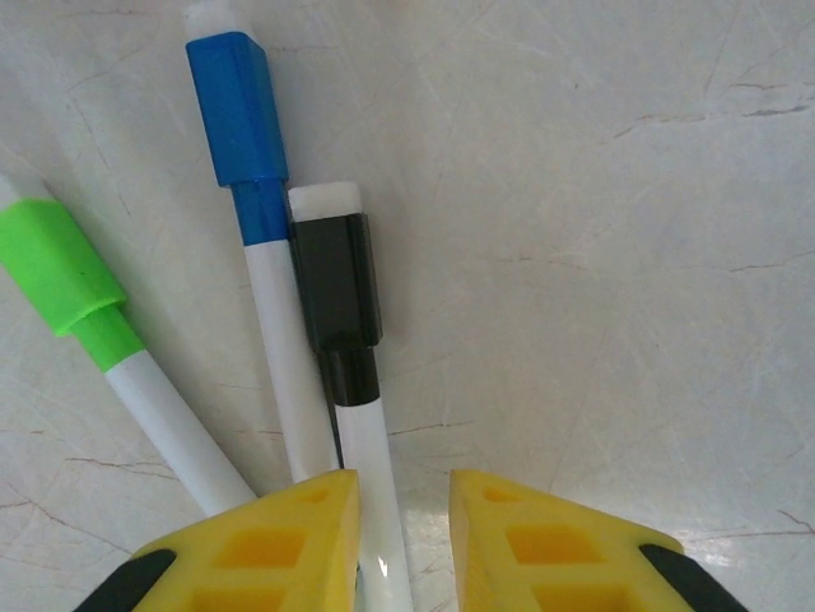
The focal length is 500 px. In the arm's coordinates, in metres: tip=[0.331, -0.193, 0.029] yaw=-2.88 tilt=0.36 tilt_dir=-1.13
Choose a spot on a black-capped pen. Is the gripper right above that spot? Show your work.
Black-capped pen: pixel (341, 300)
Where the gripper would land: (407, 474)
Offset right in the picture ≈ -0.011 m
Offset up in the picture ≈ 0.036 m
Picture right, in the arm's axes = (cos(yaw), sin(yaw)) = (cos(-2.88), sin(-2.88)) = (-0.966, -0.259)
Picture up, in the arm's axes = (-sin(yaw), cos(yaw)) = (0.259, -0.966)
Move = offset right × picture right + offset up × picture up = -0.011 × (-0.966, -0.259) + 0.036 × (0.259, -0.966) = (0.020, -0.032) m
Target = tip + move = (0.331, -0.193) + (0.020, -0.032) = (0.351, -0.225) m
Distance to move = √(0.020² + (-0.032)²) = 0.038 m
Lined up (within 0.02 m)? 0.038 ≥ 0.02, so no
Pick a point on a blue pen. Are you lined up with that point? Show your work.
Blue pen: pixel (248, 153)
Where the gripper would land: (407, 474)
Offset right in the picture ≈ -0.026 m
Offset up in the picture ≈ 0.062 m
Picture right, in the arm's axes = (cos(yaw), sin(yaw)) = (cos(-2.88), sin(-2.88)) = (-0.966, -0.259)
Picture up, in the arm's axes = (-sin(yaw), cos(yaw)) = (0.259, -0.966)
Move = offset right × picture right + offset up × picture up = -0.026 × (-0.966, -0.259) + 0.062 × (0.259, -0.966) = (0.041, -0.053) m
Target = tip + move = (0.331, -0.193) + (0.041, -0.053) = (0.372, -0.246) m
Distance to move = √(0.041² + (-0.053)²) = 0.067 m
Lined up (within 0.02 m)? 0.067 ≥ 0.02, so no
